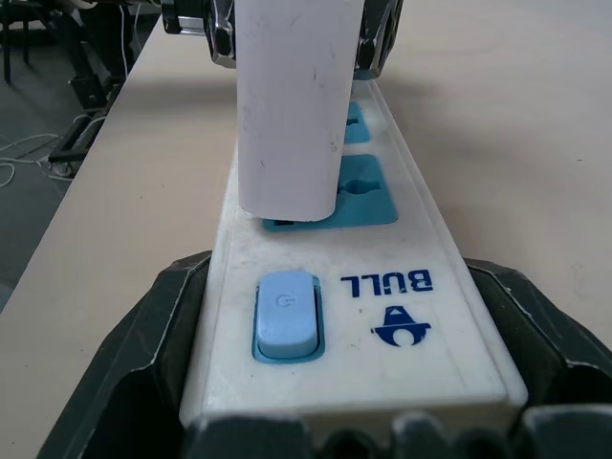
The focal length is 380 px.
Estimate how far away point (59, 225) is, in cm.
17.3
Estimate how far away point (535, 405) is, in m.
0.06
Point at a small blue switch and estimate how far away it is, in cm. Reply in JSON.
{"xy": [285, 324], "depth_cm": 6.7}
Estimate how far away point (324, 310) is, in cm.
7.1
